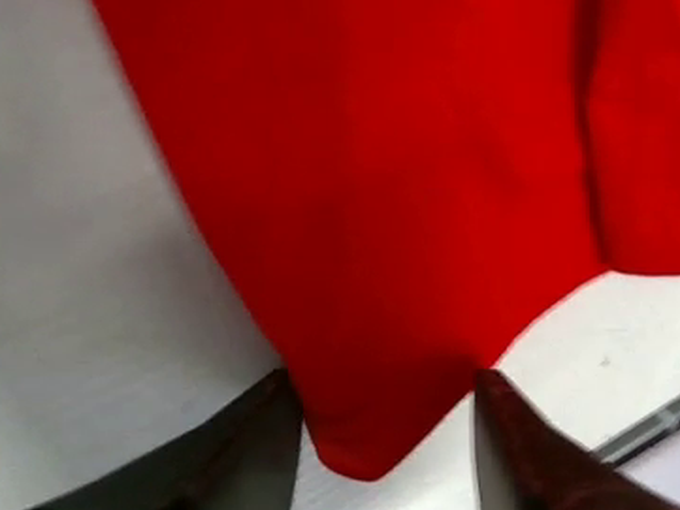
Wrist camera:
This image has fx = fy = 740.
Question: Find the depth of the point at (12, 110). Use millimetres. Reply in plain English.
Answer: From the lens, the point at (12, 110) is about 107 millimetres away.

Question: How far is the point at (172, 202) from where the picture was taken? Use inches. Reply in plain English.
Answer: The camera is separated from the point at (172, 202) by 4.8 inches.

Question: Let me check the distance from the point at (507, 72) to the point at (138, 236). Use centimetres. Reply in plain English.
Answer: The point at (138, 236) lies at a distance from the point at (507, 72) of about 7.0 centimetres.

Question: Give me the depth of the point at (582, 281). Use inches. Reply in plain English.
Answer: The depth of the point at (582, 281) is 6.7 inches.

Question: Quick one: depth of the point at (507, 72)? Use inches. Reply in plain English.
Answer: The point at (507, 72) appears at a camera distance of 5.2 inches.

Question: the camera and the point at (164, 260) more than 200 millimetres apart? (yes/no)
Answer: no

